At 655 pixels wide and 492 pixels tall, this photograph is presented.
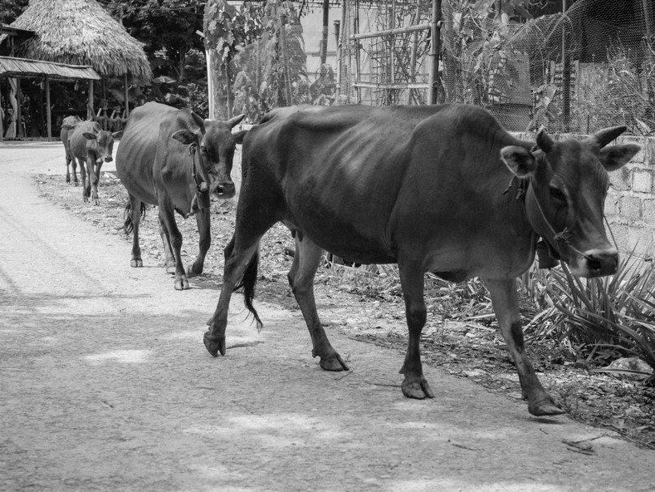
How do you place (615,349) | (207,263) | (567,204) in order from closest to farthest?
(567,204), (615,349), (207,263)

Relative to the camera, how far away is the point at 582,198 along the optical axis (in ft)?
15.1

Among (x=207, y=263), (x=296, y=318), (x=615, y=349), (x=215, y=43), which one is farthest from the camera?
(x=215, y=43)

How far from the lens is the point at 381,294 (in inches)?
344

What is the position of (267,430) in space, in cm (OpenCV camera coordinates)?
(-31, 97, 478)

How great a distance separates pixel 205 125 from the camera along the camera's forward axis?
29.4 feet

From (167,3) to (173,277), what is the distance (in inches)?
1373

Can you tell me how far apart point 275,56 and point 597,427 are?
1034cm

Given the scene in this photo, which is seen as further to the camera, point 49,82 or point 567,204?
point 49,82

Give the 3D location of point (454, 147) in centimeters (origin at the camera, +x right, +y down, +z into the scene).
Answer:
(74, -57, 527)

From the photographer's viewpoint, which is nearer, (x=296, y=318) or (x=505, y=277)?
(x=505, y=277)

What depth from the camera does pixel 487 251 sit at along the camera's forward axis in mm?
5150

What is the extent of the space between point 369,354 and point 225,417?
5.84 ft

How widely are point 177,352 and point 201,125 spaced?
3.09m

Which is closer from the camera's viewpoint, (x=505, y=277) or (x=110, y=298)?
(x=505, y=277)

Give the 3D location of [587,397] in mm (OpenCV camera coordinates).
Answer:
(1597, 931, 5563)

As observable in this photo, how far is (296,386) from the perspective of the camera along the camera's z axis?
5.66 meters

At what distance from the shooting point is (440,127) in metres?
5.35

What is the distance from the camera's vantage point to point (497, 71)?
9.45 metres

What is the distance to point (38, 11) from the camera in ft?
135

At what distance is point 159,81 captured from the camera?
43.9 metres

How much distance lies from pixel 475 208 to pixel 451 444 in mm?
1355

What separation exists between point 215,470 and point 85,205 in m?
13.1
